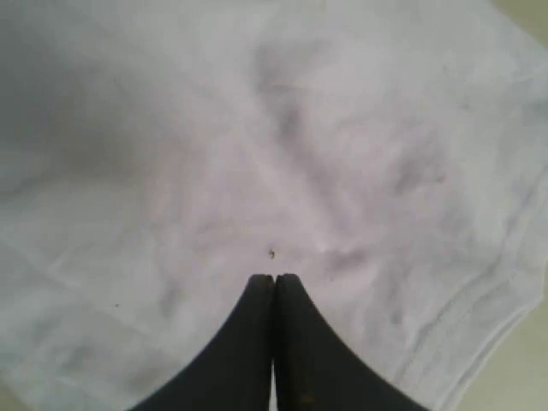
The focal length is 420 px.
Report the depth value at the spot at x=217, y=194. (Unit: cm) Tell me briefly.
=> The depth of the spot at x=217, y=194 is 16cm.
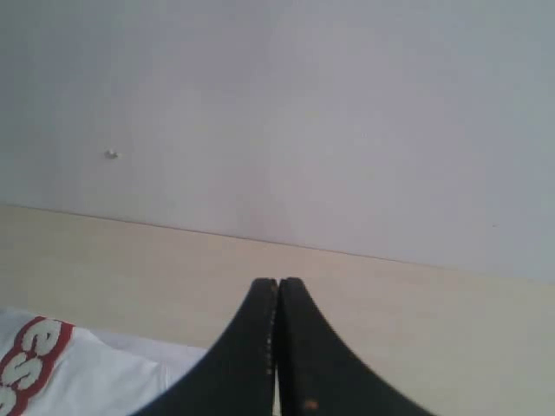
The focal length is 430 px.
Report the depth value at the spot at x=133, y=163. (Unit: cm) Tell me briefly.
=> The depth of the spot at x=133, y=163 is 63cm.
